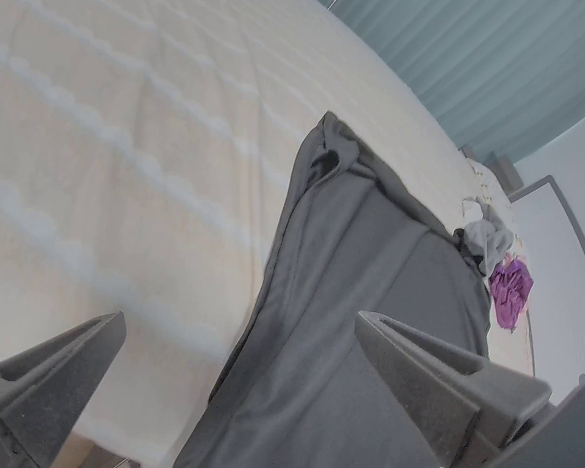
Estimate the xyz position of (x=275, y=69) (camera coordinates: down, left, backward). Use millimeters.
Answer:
(-234, 16, -313)

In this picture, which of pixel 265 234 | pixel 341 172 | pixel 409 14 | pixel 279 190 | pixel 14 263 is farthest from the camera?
pixel 409 14

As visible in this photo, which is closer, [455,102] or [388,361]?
[388,361]

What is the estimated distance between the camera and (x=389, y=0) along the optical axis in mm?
1028

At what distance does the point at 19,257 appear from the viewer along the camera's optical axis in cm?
8.2

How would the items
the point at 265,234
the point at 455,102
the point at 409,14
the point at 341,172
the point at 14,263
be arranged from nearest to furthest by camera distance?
the point at 14,263 → the point at 265,234 → the point at 341,172 → the point at 409,14 → the point at 455,102

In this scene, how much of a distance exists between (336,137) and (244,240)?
8.06 inches

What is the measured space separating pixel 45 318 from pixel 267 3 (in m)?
0.715

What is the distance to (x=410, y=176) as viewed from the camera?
0.479 meters

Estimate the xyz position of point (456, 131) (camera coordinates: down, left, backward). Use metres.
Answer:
(-0.672, -1.195, -1.565)

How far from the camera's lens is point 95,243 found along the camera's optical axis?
112 mm

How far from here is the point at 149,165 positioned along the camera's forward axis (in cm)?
14.8

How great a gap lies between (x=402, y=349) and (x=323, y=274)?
0.137 m

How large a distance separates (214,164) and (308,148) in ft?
0.405

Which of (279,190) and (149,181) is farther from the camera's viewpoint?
(279,190)

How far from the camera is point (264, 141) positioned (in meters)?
0.236

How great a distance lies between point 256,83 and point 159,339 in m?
0.286

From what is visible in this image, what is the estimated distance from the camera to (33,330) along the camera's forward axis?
8.1 cm

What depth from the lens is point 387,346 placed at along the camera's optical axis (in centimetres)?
8.2

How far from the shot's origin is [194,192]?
0.548 ft

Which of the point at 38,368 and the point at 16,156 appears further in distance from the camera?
the point at 16,156

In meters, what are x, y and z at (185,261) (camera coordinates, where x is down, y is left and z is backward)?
(0.018, 0.066, -0.148)

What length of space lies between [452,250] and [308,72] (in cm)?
42.9
